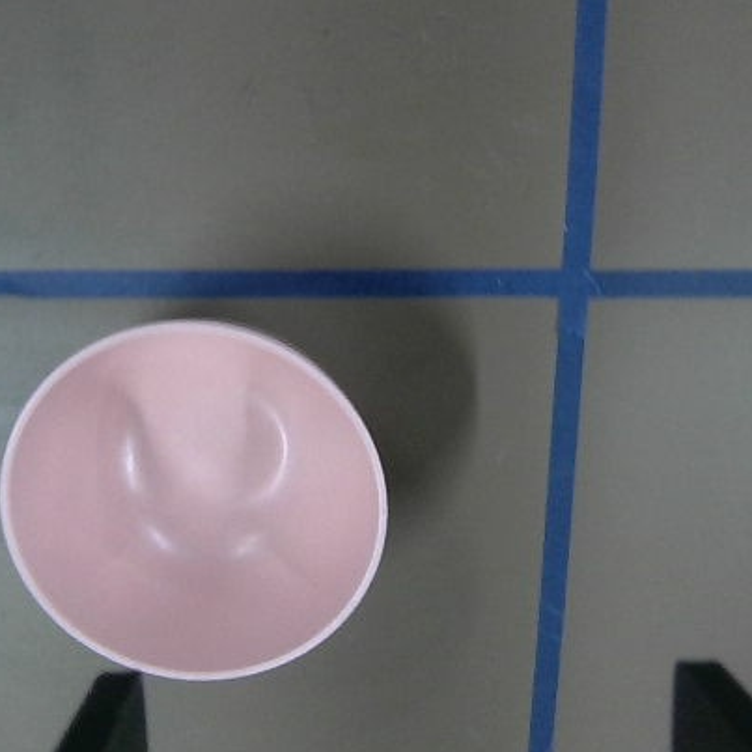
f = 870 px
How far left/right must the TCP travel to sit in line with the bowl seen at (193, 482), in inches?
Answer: Probably 2.7 in left.
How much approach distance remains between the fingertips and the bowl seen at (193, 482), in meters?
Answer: Around 0.160 m forward.
